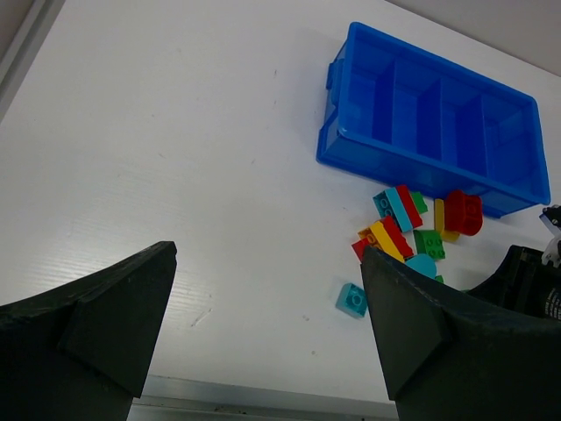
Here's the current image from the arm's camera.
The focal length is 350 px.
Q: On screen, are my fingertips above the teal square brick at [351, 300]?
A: Yes.
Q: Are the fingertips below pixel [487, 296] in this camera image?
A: No.
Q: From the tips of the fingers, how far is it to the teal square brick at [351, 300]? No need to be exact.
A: ~297 mm.
